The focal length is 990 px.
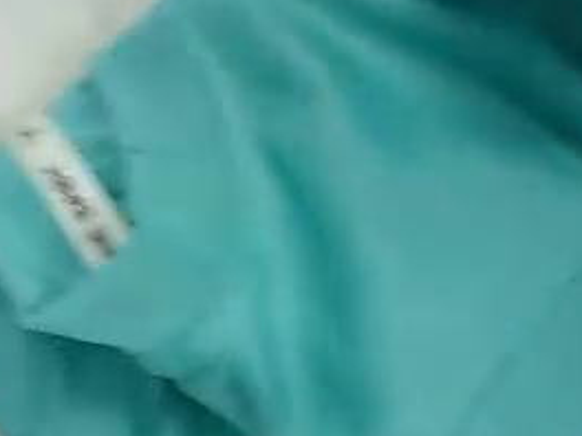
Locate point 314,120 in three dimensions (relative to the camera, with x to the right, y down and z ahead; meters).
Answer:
(0.005, -0.021, 0.216)

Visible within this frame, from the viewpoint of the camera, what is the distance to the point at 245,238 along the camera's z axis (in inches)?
8.73

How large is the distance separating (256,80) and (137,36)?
2.7 centimetres

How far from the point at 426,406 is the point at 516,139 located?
6.2 centimetres

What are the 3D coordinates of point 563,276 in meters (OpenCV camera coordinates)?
(0.060, 0.013, 0.216)

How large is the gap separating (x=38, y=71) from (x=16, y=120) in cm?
1.2

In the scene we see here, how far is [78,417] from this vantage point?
0.773ft

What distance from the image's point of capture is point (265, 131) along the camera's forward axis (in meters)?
0.22

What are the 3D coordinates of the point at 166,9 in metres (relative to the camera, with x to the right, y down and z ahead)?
(-0.026, -0.043, 0.216)

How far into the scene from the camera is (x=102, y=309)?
0.734ft

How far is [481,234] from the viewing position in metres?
0.22

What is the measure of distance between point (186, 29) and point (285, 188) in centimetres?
3.9

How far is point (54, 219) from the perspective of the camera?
0.739 ft

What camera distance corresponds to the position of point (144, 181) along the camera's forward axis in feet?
0.73

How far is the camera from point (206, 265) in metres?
0.22

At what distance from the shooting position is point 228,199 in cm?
22.1

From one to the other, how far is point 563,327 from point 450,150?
4.7cm

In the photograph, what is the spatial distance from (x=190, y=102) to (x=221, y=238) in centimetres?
3.0
